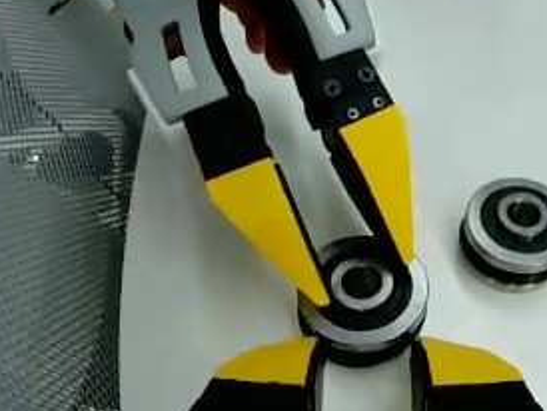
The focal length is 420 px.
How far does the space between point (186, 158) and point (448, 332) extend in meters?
0.151

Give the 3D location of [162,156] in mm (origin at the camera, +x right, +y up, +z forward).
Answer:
(-61, 24, 223)

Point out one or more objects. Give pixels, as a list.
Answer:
- black rubber ring (366, 326)

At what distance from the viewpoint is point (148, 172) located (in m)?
0.217

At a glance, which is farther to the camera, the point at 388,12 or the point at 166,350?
the point at 388,12

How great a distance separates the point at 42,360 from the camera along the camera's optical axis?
0.147 meters

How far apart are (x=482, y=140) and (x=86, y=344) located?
0.203 m

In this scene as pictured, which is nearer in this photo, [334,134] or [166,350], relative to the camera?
[334,134]

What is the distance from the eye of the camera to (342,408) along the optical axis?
12.4 cm

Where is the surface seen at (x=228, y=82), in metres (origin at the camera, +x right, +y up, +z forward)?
(-0.015, 0.037, 0.127)

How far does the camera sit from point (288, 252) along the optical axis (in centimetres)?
12.2

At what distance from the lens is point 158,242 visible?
0.184 m

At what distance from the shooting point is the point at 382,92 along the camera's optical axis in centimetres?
12.4

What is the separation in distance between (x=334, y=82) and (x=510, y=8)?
0.242 meters

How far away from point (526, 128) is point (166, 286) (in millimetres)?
183

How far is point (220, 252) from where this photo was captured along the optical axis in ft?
0.574

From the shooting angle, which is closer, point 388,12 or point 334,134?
point 334,134

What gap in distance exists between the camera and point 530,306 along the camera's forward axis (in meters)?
0.126
